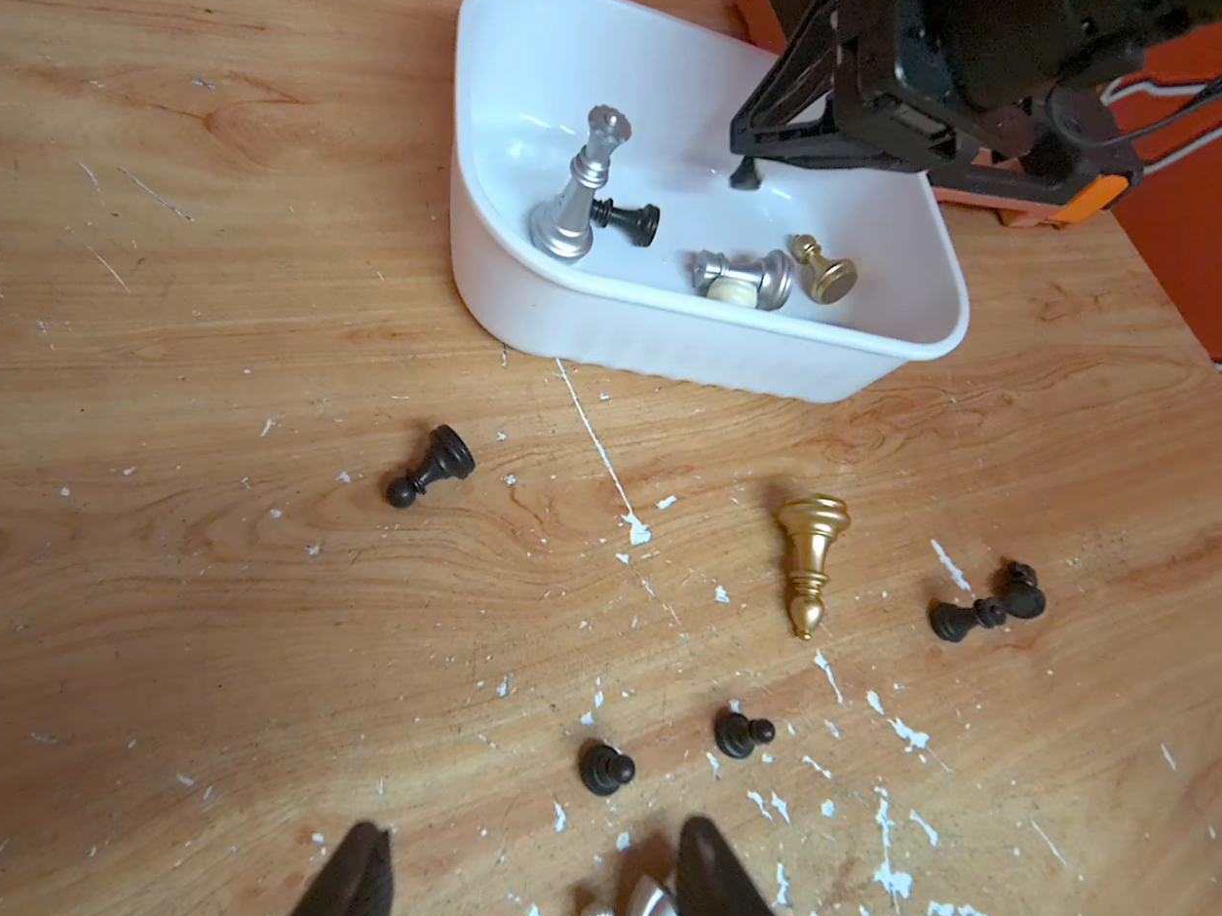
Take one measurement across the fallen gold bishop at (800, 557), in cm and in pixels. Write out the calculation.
Real span ≈ 5.0 cm
Endpoints: (786, 610), (819, 493)
Span in the image = √((819 − 786)² + (610 − 493)²) = 122 px
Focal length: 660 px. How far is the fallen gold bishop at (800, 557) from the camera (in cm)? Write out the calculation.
Distance = focal length × real span / span in the image = 660 × 5.0 / 122 = 27.0 cm
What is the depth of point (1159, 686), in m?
0.34
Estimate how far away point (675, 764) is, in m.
0.24
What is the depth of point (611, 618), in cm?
25.6
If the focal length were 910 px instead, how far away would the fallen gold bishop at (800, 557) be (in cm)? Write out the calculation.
Distance = focal length × real span / span in the image = 910 × 5.0 / 122 = 37.3 cm
